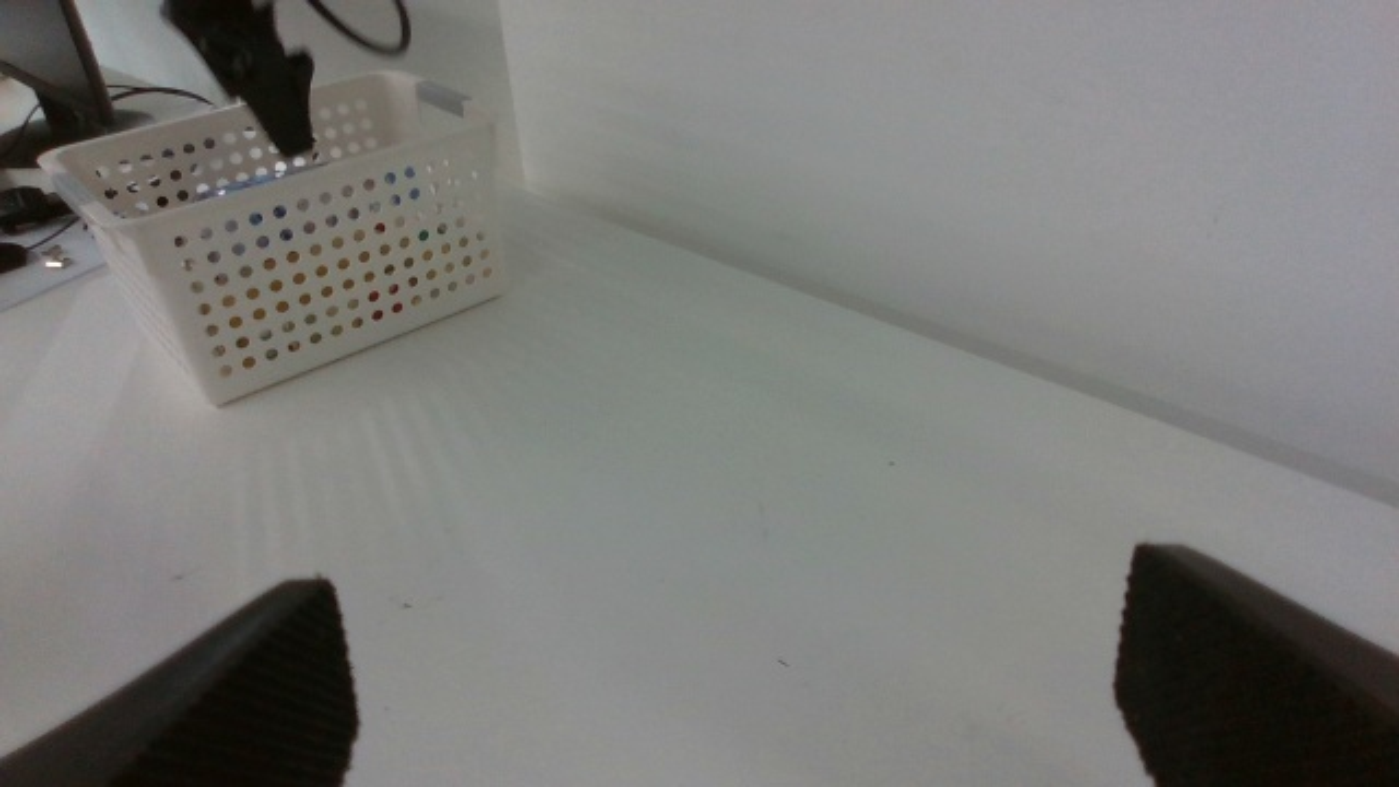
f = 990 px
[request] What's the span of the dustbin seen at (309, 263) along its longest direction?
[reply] Looks like 257 millimetres.
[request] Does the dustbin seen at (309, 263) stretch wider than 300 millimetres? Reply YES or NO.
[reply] NO
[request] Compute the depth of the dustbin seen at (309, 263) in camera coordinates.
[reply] I'd estimate 667 millimetres.
